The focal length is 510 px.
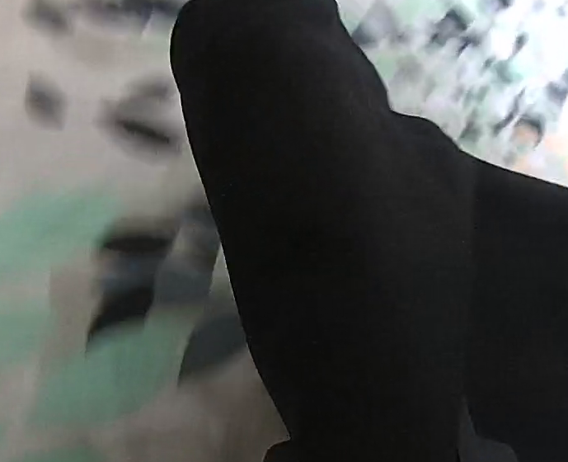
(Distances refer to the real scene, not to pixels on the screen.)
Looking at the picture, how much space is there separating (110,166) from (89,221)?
0.026 meters

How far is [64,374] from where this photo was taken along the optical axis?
156 millimetres

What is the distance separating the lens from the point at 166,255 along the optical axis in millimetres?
191

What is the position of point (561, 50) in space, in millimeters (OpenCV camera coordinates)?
(281, -197, 455)

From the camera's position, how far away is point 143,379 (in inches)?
6.57

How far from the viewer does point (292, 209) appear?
11.4 centimetres

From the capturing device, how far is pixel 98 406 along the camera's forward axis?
156 millimetres

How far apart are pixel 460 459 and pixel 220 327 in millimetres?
118

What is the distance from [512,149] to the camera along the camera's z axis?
333mm

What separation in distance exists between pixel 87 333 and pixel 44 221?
0.045m

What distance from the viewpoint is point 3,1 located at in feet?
0.688

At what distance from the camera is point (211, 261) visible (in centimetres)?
19.8

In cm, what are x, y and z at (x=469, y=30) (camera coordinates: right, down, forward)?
(14.6, -17.0, 38.0)

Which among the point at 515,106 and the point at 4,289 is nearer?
the point at 4,289

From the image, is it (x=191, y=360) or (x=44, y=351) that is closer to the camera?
(x=44, y=351)

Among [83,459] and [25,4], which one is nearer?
[83,459]

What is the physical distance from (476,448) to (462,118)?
276mm

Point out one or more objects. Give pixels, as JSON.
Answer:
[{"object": "black pants", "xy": [359, 234]}]
